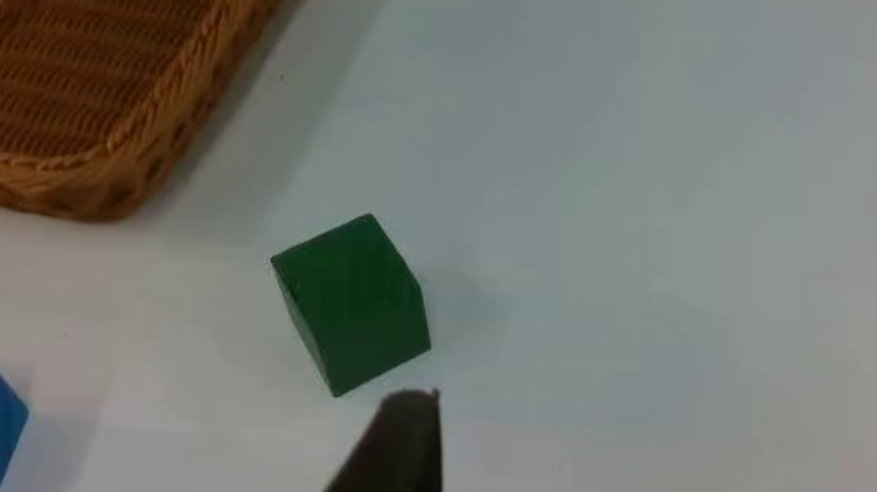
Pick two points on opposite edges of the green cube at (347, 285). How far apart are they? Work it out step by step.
Physical size ~ 6.6 cm
Opposite edges: (321, 234), (390, 369)
Apparent size = sqrt((390 - 321)**2 + (369 - 234)**2) = 152 px
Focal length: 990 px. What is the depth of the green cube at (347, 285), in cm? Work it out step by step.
Depth = focal length * physical size / apparent size = 990 * 6.6 / 152 = 43.0 cm
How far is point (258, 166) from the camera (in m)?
0.521
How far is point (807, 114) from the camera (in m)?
0.529
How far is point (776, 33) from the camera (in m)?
0.570
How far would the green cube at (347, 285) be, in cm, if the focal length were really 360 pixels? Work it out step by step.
Depth = focal length * physical size / apparent size = 360 * 6.6 / 152 = 15.6 cm
